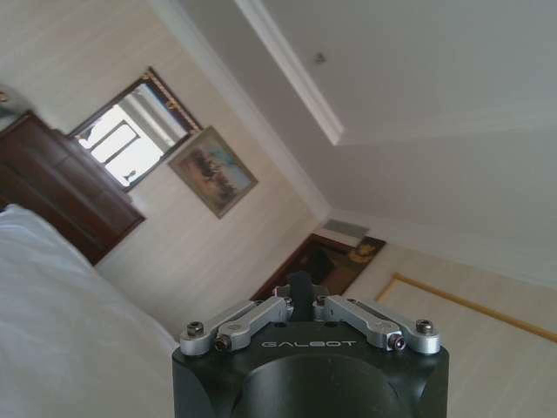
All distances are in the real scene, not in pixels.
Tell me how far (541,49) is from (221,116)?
2.756 meters

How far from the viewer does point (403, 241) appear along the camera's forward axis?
312.5cm

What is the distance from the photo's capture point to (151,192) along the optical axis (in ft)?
11.132

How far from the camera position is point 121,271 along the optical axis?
335.9 cm

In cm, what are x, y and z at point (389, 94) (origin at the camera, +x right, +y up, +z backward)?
(74.5, 82.1, -234.3)

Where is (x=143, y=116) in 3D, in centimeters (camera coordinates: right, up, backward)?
(-129.4, 92.7, -323.0)

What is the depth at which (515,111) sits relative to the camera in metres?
1.796

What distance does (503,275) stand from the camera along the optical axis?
229.5 centimetres

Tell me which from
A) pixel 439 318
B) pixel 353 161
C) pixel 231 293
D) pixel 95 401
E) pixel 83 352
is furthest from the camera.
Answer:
pixel 231 293

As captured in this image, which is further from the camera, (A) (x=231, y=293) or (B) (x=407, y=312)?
(A) (x=231, y=293)

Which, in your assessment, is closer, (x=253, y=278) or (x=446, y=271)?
(x=446, y=271)

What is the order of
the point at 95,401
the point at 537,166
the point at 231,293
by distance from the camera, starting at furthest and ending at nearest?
1. the point at 231,293
2. the point at 537,166
3. the point at 95,401

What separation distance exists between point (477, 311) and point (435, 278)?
41.6 cm

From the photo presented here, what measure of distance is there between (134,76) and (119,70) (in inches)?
5.07

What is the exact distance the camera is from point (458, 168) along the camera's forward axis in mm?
2266

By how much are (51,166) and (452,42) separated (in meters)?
2.813

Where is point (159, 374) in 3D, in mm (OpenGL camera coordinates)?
(-398, -526, -1128)

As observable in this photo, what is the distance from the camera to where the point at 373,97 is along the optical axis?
8.147ft

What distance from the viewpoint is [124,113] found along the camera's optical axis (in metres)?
3.154

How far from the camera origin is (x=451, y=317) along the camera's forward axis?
7.628 ft

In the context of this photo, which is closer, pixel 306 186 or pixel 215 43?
pixel 215 43

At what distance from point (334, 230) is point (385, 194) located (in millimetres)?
943

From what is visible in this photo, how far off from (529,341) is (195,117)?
321.4 cm
